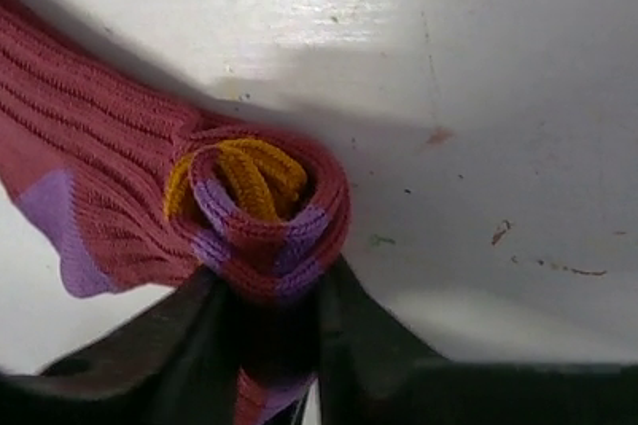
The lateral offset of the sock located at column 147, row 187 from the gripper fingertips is 35 millimetres left.
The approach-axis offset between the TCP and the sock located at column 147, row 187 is 20 millimetres.
